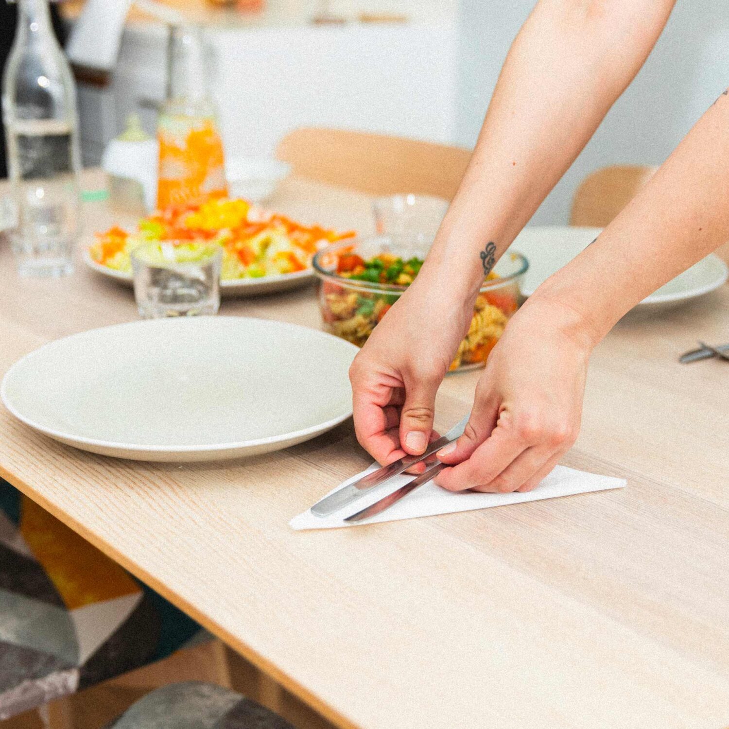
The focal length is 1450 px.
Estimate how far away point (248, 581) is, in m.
0.946
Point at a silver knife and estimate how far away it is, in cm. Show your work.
Pixel: (381, 475)
Endpoints: (313, 513), (467, 421)
Size in the image = sqrt((467 - 313)^2 + (513 - 421)^2) = 179 px
Real size: about 12.7 cm
Depth = focal length * real size / size in the image = 1450 * 12.7 / 179 = 102.9 cm
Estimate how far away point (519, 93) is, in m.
1.223
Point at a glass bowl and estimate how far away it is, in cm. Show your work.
Pixel: (377, 298)
Endpoints: (321, 285), (516, 308)
Size in the image = sqrt((516 - 321)^2 + (308 - 285)^2) = 196 px
Real size: about 16.8 cm
Depth = focal length * real size / size in the image = 1450 * 16.8 / 196 = 124.3 cm
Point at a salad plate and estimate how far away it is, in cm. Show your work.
Pixel: (236, 237)
Endpoints: (87, 243), (350, 237)
Size in the image = sqrt((350 - 87)^2 + (243 - 237)^2) = 263 px
Real size: about 26.4 cm
Depth = focal length * real size / size in the image = 1450 * 26.4 / 263 = 145.6 cm
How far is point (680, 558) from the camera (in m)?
0.976
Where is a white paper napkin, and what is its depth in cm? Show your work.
Pixel: (458, 501)
Endpoints: (291, 519), (624, 481)
Size in the image = sqrt((624 - 291)^2 + (519 - 481)^2) = 335 px
Real size: about 23.8 cm
Depth = focal length * real size / size in the image = 1450 * 23.8 / 335 = 103.0 cm
